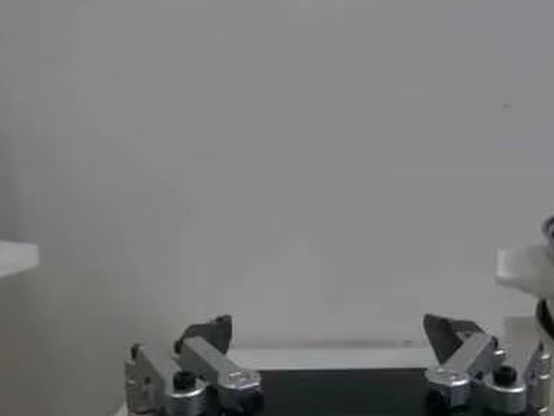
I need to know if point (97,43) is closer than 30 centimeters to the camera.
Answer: no
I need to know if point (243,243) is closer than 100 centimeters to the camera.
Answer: yes
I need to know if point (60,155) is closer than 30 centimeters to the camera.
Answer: no
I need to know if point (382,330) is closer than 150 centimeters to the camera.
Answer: yes
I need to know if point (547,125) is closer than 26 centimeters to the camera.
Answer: no
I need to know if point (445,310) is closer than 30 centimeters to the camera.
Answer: no
